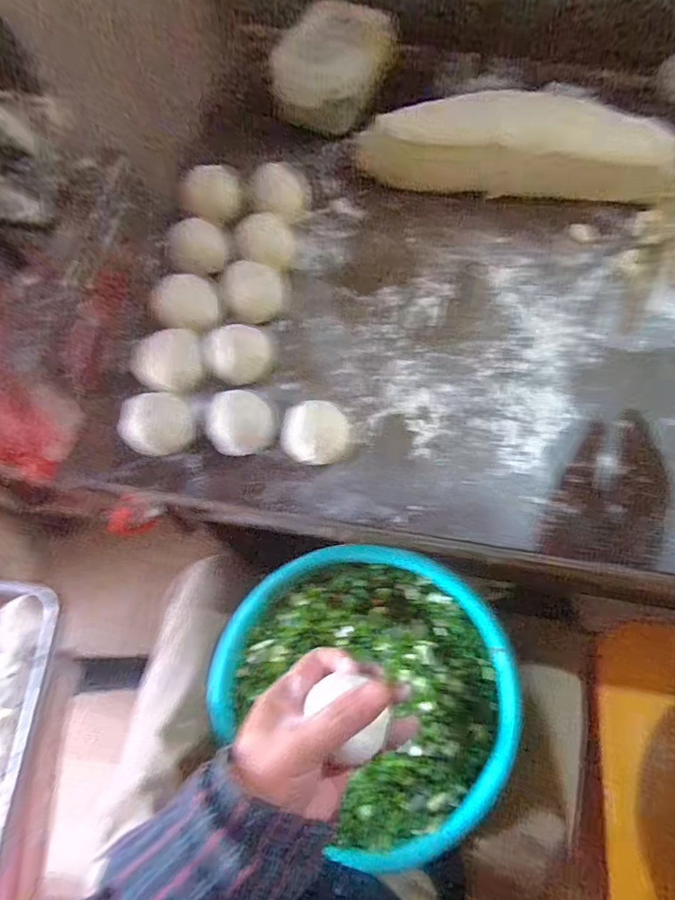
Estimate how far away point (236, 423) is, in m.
0.356
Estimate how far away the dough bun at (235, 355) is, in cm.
39.0
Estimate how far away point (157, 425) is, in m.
0.353
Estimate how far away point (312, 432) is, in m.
0.360
